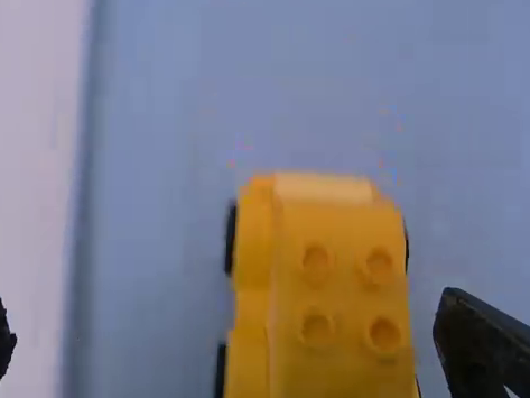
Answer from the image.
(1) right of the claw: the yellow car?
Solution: yes
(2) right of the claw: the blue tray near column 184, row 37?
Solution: no
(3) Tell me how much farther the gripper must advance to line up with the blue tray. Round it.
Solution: 14 cm
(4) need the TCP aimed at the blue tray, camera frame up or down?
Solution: up
